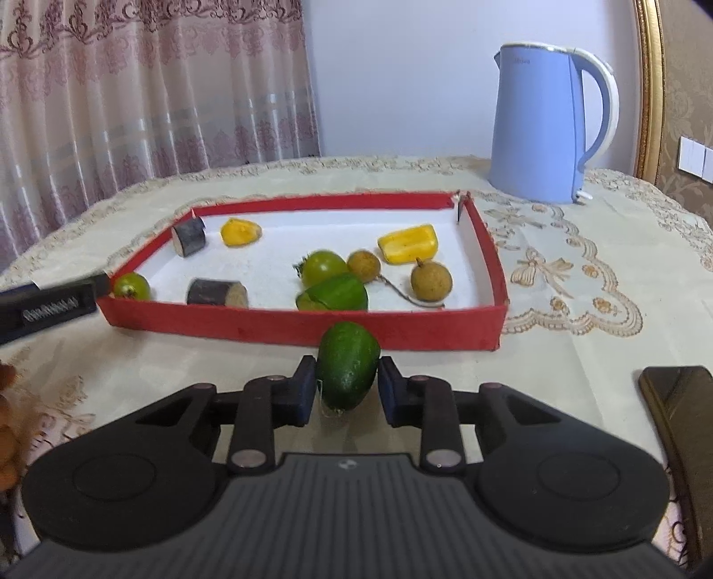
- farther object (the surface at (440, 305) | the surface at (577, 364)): the surface at (440, 305)
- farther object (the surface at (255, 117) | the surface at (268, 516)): the surface at (255, 117)
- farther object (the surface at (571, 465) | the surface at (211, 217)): the surface at (211, 217)
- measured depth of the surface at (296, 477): 0.05m
